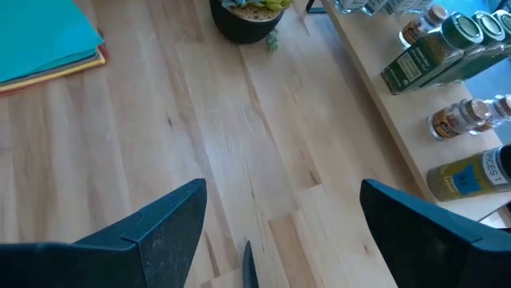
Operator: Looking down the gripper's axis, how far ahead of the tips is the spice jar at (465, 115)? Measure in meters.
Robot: About 0.220 meters, forward only.
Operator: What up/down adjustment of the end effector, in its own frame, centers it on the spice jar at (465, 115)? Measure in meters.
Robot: It's 0.024 meters down.
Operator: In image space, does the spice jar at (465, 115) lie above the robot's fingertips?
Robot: Yes.
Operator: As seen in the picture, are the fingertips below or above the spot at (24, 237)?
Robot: In the picture, the fingertips are above the spot at (24, 237).
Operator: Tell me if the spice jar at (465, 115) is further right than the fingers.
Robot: yes
